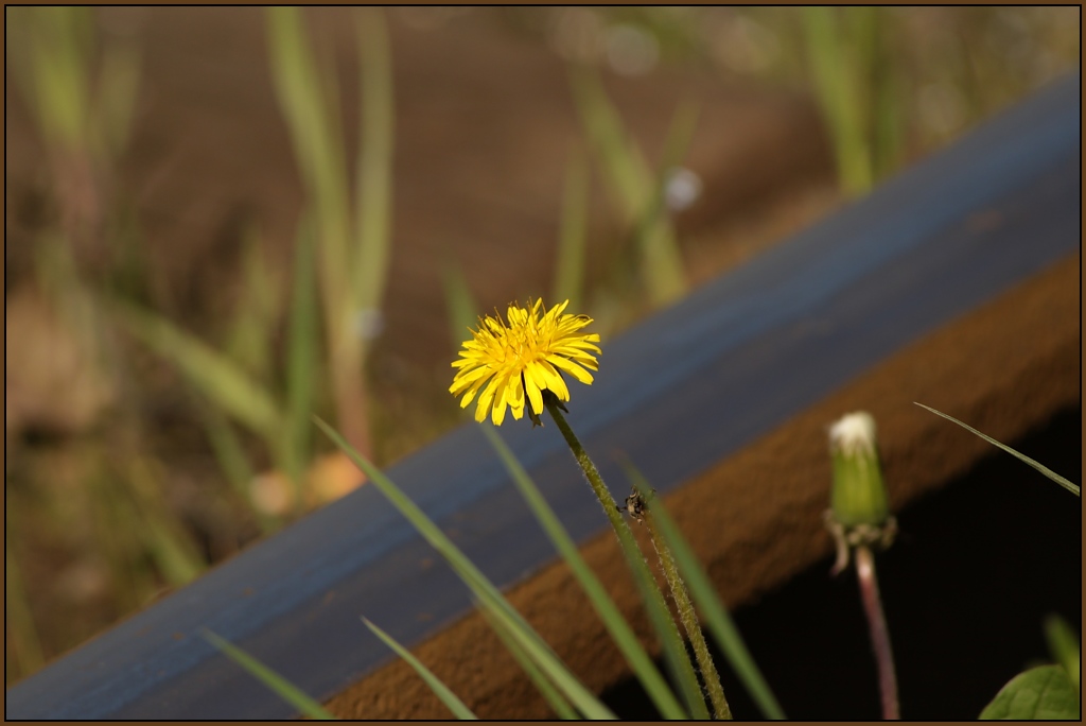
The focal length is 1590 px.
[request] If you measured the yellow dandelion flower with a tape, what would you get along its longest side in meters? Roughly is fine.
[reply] I'd say 0.04 m.
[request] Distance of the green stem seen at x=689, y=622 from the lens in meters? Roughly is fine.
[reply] I'd say 0.39 m.
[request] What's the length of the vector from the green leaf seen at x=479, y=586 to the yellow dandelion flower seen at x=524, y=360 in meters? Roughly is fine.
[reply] The distance is about 0.06 m.
